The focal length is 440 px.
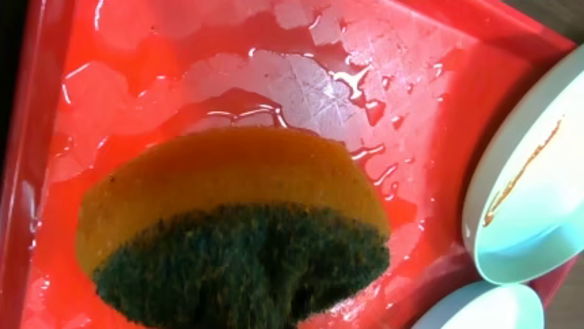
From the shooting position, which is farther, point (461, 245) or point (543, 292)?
point (543, 292)

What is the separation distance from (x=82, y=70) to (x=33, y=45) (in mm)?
23

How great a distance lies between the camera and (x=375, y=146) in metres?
0.219

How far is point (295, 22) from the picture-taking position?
0.552ft

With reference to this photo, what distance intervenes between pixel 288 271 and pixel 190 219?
0.059 feet

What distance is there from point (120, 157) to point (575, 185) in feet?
1.032

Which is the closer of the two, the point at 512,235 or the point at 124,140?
the point at 124,140

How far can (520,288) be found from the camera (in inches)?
13.41

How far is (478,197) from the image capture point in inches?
10.25

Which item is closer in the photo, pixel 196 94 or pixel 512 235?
pixel 196 94

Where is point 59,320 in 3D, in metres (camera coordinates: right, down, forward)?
(-0.093, 0.062, 0.166)

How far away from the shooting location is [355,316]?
272 millimetres

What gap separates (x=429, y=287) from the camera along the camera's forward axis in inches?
11.93

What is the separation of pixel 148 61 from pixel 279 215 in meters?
0.098

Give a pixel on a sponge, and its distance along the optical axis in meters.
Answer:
(232, 238), 0.067 meters

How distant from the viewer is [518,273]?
0.318 meters

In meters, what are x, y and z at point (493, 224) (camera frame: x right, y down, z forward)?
(0.131, 0.039, 0.302)

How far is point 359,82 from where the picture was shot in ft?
0.646
